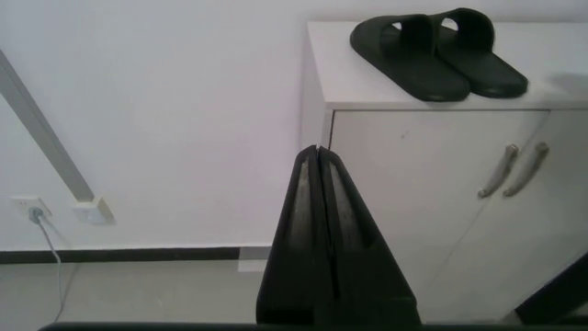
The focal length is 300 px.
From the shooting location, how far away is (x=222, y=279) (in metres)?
0.82

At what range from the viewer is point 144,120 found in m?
0.56

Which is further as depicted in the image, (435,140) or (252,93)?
(252,93)

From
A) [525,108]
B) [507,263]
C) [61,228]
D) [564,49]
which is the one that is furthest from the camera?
[61,228]

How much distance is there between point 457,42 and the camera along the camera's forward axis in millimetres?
359

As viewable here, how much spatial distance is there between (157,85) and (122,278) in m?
0.58

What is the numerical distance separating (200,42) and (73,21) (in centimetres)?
18.6

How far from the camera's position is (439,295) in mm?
594

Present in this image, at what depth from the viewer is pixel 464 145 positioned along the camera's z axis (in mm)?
320

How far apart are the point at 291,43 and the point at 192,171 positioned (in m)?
0.34

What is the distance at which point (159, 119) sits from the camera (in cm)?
55.5

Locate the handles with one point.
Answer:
(501, 172)

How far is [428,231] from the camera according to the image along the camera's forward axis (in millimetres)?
425

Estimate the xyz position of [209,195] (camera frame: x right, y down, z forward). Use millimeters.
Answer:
(-191, 59, 688)

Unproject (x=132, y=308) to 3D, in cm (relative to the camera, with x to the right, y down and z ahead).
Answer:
(-41.2, 35.9, 76.6)

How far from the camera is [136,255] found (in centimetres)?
81.3

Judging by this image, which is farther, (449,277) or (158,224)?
(158,224)

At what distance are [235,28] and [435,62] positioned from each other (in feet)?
0.99
